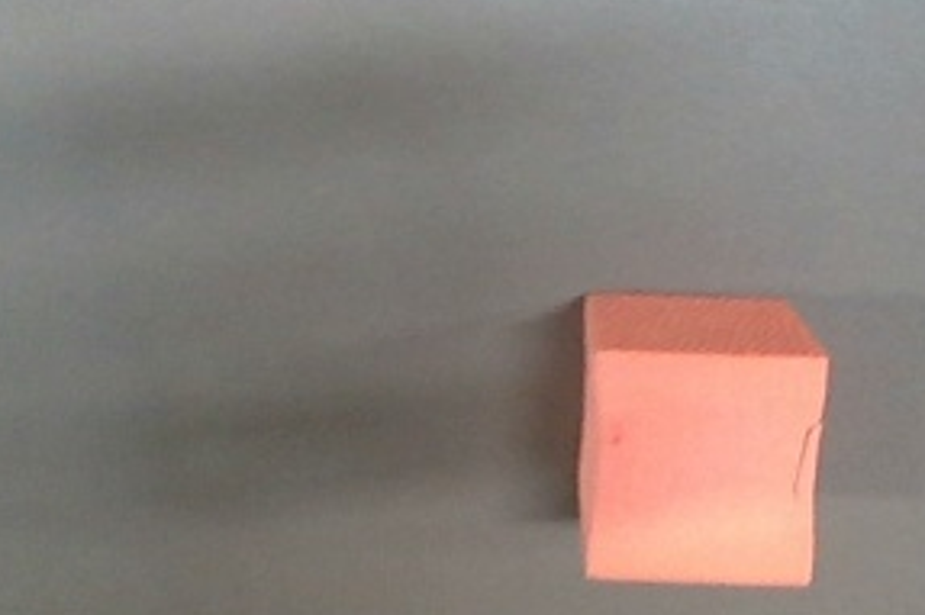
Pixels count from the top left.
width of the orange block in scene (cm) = 6.3
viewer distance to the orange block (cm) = 32.3
